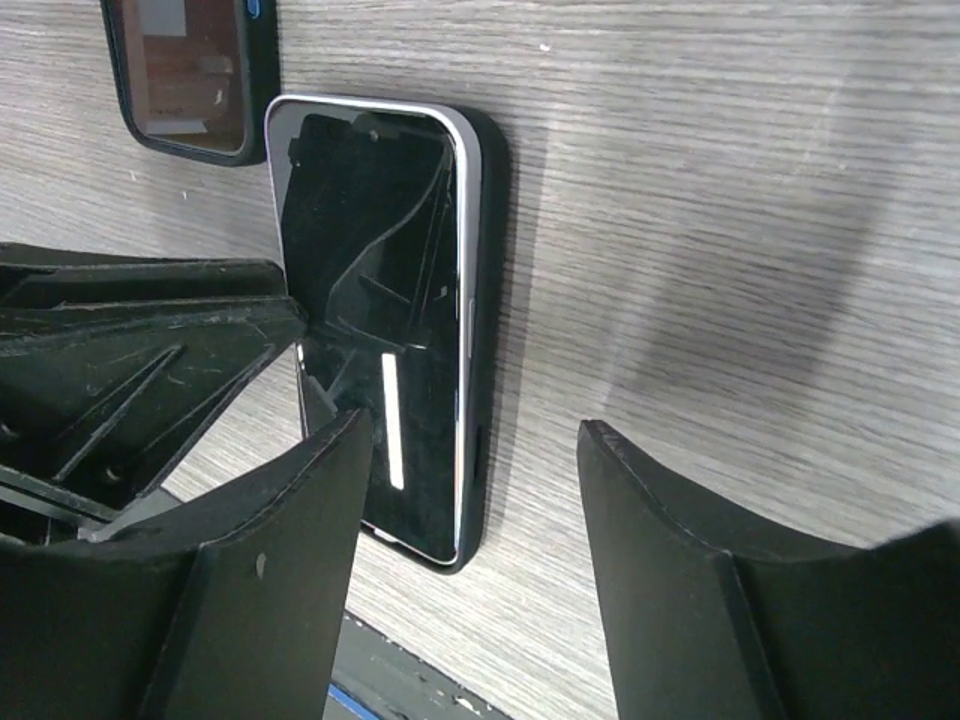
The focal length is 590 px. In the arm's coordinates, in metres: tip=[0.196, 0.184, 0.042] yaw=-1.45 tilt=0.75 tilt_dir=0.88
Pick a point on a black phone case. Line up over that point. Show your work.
Black phone case: at (258, 30)
Where the gripper would land: (526, 392)
Error right in the image: about -0.086 m
Error up in the image: about 0.100 m
Image right, in the arm's axes = (cos(yaw), sin(yaw)) = (cos(-1.45), sin(-1.45)) = (0.121, -0.993)
Image up, in the arm's axes = (-sin(yaw), cos(yaw)) = (0.993, 0.121)
Move = error right * image right + error up * image up = -0.086 * (0.121, -0.993) + 0.100 * (0.993, 0.121) = (0.089, 0.097) m
New position = tip + move = (0.196, 0.184) + (0.089, 0.097) = (0.285, 0.281) m
Length of the move = sqrt(0.089^2 + 0.097^2) = 0.132 m
Lined up already (within 0.02 m)? 0.132 >= 0.02, so no
